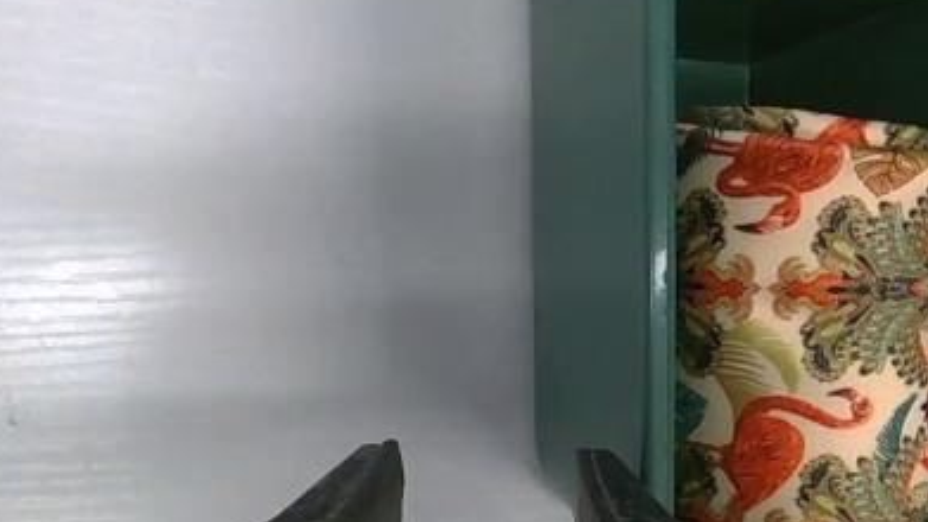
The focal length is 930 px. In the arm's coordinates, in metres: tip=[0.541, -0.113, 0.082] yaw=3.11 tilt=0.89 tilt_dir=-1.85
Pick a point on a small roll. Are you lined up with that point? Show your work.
Small roll: at (824, 226)
Going straight down, the gripper lands at: (414, 421)
Gap right in the picture ≈ 0.043 m
Gap up in the picture ≈ 0.036 m
Picture right, in the arm's axes = (cos(yaw), sin(yaw)) = (cos(3.11), sin(3.11)) = (-1.000, 0.032)
Picture up, in the arm's axes = (-sin(yaw), cos(yaw)) = (-0.032, -1.000)
Move = gap right × picture right + gap up × picture up = 0.043 × (-1.000, 0.032) + 0.036 × (-0.032, -1.000) = (-0.044, -0.035) m
New position = tip + move = (0.541, -0.113) + (-0.044, -0.035) = (0.497, -0.148) m
Distance to move = √((-0.044)² + (-0.035)²) = 0.056 m
Lined up (within 0.02 m)? 0.056 ≥ 0.02, so no
